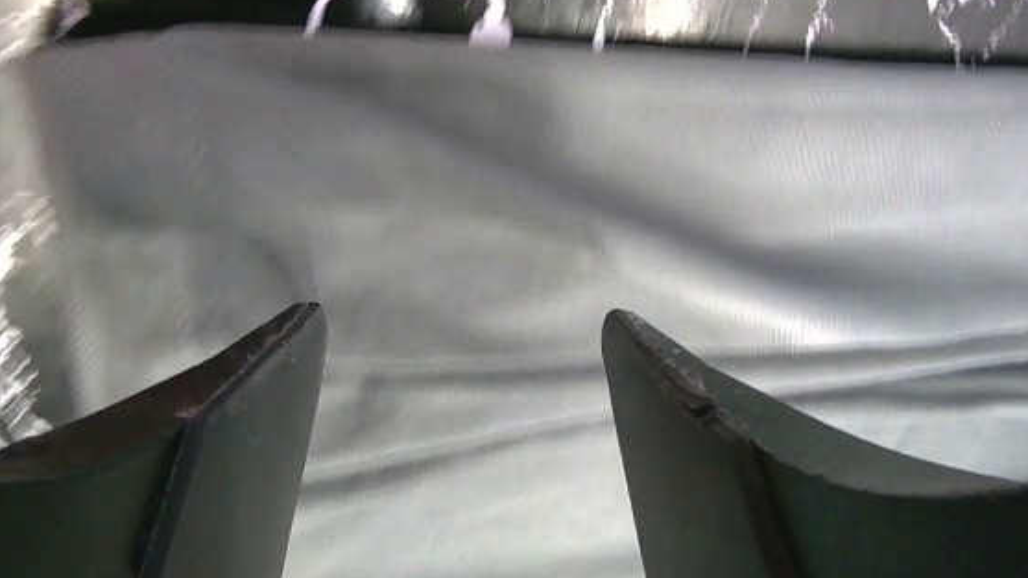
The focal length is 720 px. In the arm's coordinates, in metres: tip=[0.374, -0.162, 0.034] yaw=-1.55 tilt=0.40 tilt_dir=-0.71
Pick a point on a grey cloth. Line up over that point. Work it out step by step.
Grey cloth: pixel (840, 229)
Where the gripper would land: (437, 265)
Offset right in the image: about 0.107 m
Offset up in the image: about -0.002 m
Image right, in the arm's axes = (cos(yaw), sin(yaw)) = (cos(-1.55), sin(-1.55)) = (0.021, -1.000)
Image up, in the arm's axes = (-sin(yaw), cos(yaw)) = (1.000, 0.021)
Move = offset right * image right + offset up * image up = 0.107 * (0.021, -1.000) + (-0.002) * (1.000, 0.021) = (0.000, -0.107) m
Goal = tip + move = (0.374, -0.162) + (0.000, -0.107) = (0.374, -0.269) m
Distance to move = sqrt(0.000^2 + (-0.107)^2) = 0.107 m
Lined up before the move (within 0.02 m)? 0.107 >= 0.02, so no
